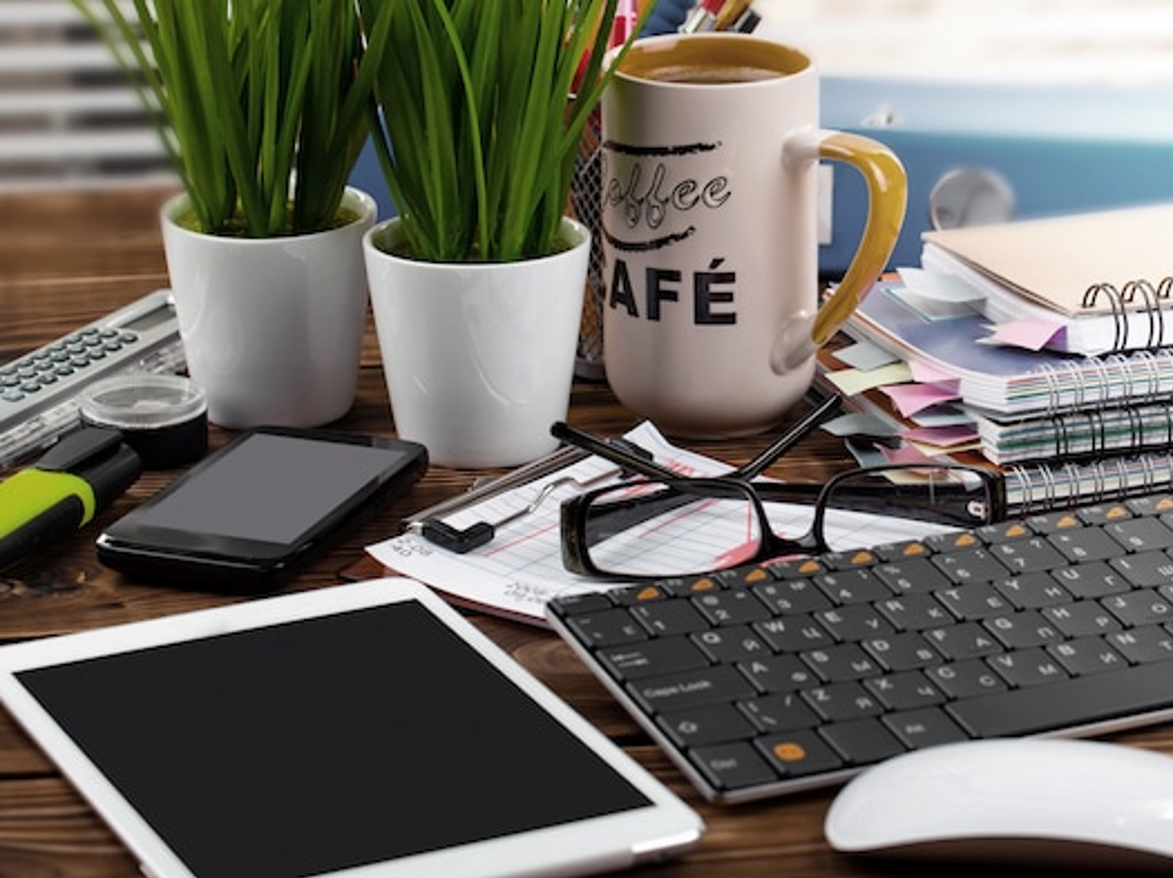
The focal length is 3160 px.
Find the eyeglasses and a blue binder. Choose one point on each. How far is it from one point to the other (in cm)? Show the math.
Eyeglasses: at (765, 517), depth ~ 100.6 cm
Blue binder: at (1026, 148), depth ~ 132.3 cm
Gap across the image ~ 18.7 cm
Depth gap = 132.3 - 100.6 = 31.7 cm
Distance = sqrt(gap across the image**2 + depth gap**2) = sqrt(18.7**2 + 31.7**2) = 36.8 cm
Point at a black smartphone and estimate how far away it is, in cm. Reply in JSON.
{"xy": [260, 508], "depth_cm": 102.5}
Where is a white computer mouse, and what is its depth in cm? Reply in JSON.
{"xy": [1053, 807], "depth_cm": 81.6}
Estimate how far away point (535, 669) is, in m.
0.93
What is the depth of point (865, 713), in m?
0.89
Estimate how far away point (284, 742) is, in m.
0.88
